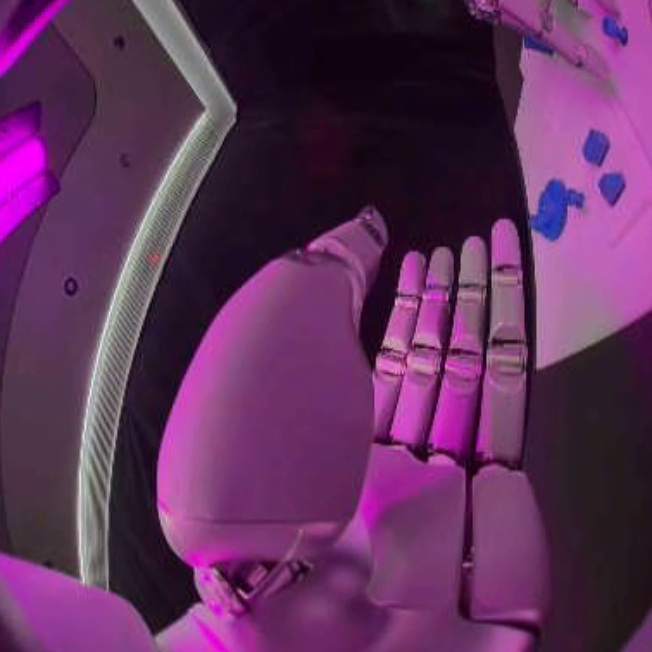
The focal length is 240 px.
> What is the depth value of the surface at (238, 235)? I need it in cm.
95.7 cm
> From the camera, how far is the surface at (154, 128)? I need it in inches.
38.2 in
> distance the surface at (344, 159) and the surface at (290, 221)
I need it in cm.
28.4 cm
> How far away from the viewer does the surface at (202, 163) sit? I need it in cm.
123.5 cm
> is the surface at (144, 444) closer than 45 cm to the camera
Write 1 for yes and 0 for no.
0
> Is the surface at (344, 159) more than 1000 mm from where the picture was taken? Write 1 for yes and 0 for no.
0
